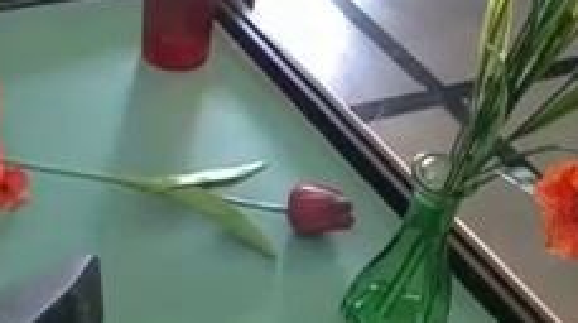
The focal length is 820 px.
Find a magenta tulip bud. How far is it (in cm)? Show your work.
Location: (316, 205)
Endpoints: (286, 210), (352, 210)
Apparent size = 352 - 286 = 66 px
Real size ≈ 4.4 cm
Depth = focal length × real size / apparent size = 820 × 4.4 / 66 = 54.7 cm
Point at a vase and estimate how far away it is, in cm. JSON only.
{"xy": [395, 304], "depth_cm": 48.3}
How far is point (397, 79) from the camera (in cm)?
230.0
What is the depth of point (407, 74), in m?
2.331
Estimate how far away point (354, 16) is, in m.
2.559
